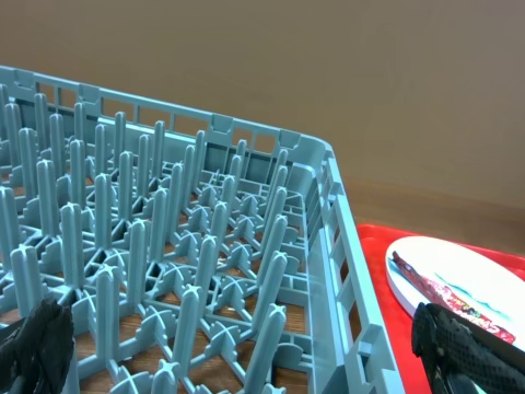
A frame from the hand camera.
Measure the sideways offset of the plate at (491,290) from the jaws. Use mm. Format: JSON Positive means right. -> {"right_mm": 292}
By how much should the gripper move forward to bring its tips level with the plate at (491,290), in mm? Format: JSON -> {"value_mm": 257}
